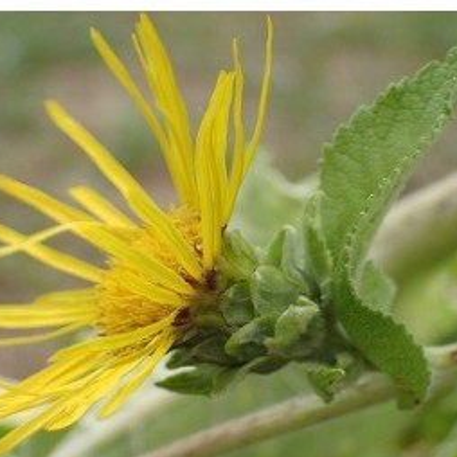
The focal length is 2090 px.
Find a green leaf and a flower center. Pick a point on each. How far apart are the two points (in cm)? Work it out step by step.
Green leaf: pixel (378, 186), depth ≈ 26.9 cm
Flower center: pixel (130, 277), depth ≈ 26.4 cm
Difference in the image plane ≈ 3.4 cm
Depth difference = 26.9 − 26.4 = 0.5 cm
Straight-line distance = √(difference in the image plane² + depth difference²) = √(3.4² + 0.5²) = 3.4 cm
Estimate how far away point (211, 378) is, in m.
0.27
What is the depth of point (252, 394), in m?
0.38
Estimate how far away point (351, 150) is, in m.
0.28
